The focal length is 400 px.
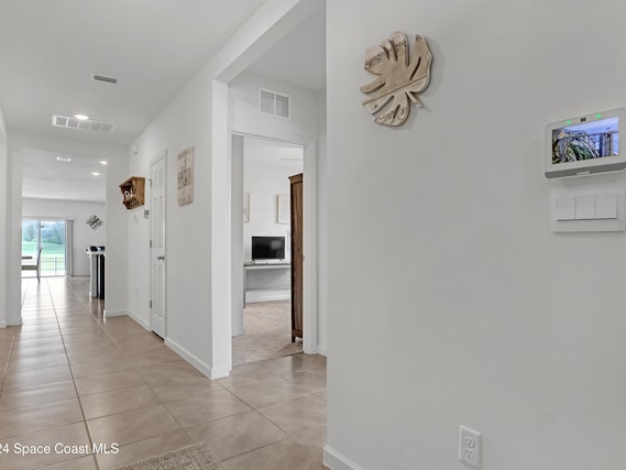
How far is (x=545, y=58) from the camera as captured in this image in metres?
1.11

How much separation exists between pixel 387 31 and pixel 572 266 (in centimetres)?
115

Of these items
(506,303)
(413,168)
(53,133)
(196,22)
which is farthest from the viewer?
(53,133)

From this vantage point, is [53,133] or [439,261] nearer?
[439,261]

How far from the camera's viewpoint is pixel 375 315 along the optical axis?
5.56 feet

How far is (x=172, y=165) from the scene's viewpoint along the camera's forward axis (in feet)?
13.8

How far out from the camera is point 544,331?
44.0 inches

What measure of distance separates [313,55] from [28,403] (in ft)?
10.5

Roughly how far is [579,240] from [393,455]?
109cm

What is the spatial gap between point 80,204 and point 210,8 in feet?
42.5

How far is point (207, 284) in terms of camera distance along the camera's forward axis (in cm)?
331

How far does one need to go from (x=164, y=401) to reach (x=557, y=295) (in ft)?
8.31

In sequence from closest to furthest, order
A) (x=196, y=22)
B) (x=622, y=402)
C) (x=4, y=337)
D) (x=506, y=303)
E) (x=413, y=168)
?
(x=622, y=402)
(x=506, y=303)
(x=413, y=168)
(x=196, y=22)
(x=4, y=337)

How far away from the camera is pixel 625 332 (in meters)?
0.96

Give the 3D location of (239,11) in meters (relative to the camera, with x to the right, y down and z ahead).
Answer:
(-0.47, -1.44, 2.61)

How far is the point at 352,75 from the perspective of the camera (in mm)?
1825

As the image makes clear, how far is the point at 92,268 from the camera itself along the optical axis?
7931mm

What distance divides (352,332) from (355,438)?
0.46 metres

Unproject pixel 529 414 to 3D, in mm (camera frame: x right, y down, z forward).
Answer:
(628, 519, 1155)

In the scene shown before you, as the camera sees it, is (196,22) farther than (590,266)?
Yes

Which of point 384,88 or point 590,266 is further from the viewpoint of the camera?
point 384,88

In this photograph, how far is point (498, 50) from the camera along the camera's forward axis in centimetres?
123

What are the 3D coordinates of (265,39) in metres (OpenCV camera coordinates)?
(-0.30, -1.26, 2.59)
